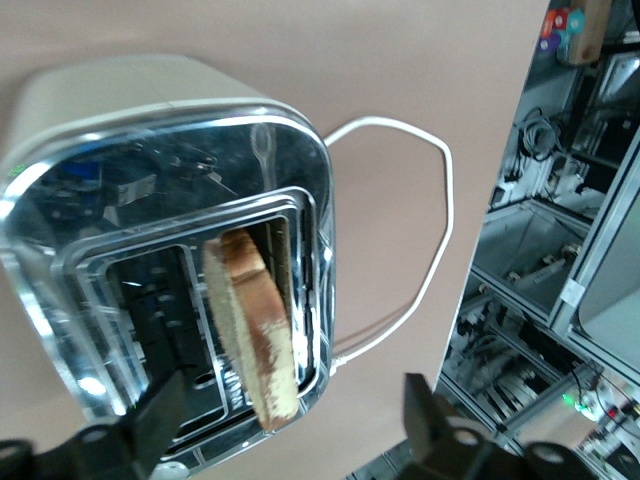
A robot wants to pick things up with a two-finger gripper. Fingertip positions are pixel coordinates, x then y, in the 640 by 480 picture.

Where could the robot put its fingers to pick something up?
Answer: [[209, 346], [290, 314]]

